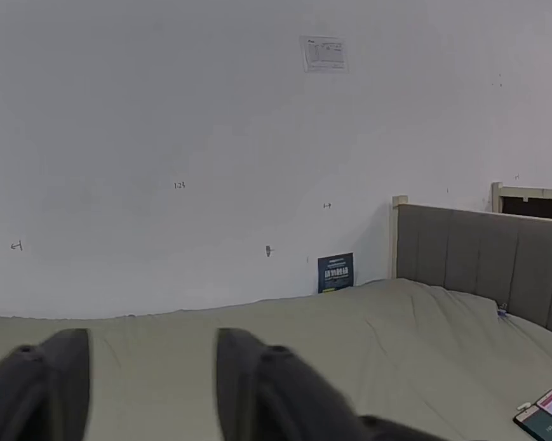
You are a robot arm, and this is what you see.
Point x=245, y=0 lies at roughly 52 inches from the camera.
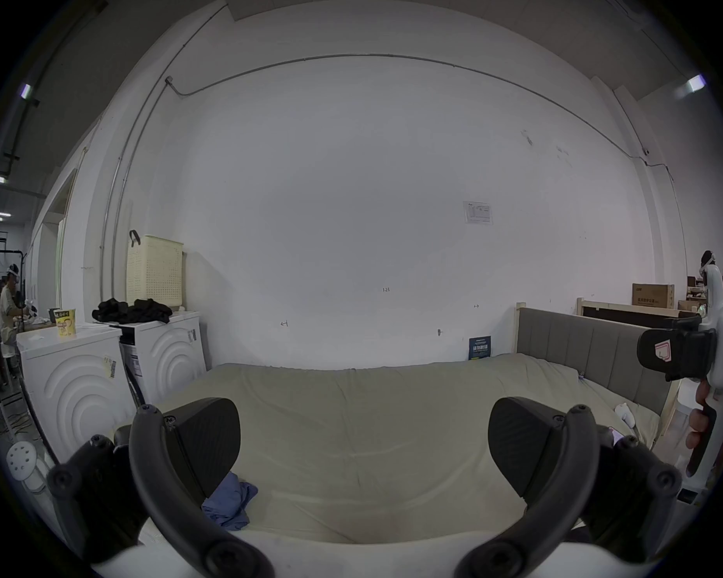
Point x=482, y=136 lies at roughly 52 inches from the camera.
